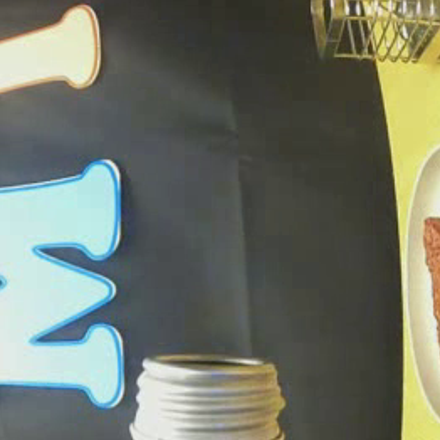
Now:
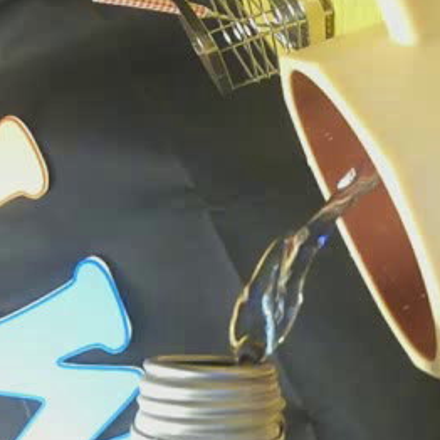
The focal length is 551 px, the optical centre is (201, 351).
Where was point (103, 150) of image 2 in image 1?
[159, 66]
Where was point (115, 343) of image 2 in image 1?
[98, 250]
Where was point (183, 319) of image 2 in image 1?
[175, 253]
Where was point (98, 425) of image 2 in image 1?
[49, 324]
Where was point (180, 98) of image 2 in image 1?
[255, 45]
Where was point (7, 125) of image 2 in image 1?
[79, 12]
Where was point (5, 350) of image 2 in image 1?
out of view
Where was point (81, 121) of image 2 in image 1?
[149, 33]
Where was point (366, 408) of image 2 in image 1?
[310, 395]
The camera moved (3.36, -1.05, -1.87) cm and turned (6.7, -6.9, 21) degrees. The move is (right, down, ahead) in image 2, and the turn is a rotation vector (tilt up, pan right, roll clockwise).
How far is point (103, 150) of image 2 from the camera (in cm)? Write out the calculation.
In image 1: (159, 66)
Lens distortion: too large to triangulate
Estimated depth: about 74.6 cm
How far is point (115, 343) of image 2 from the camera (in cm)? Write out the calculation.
In image 1: (98, 250)
Lens distortion: too large to triangulate
Estimated depth: about 73.7 cm
